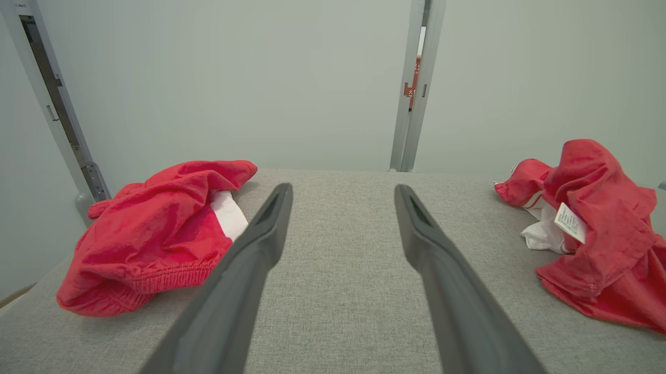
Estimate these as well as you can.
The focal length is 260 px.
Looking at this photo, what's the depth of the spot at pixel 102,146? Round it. Approx. 78 centimetres
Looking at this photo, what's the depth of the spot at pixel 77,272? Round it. Approx. 17 centimetres
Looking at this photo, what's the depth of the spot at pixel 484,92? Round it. Approx. 69 centimetres
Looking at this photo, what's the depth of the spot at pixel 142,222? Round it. Approx. 22 centimetres
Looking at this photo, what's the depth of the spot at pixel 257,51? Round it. Approx. 65 centimetres
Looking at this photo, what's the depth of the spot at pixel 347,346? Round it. Approx. 20 centimetres
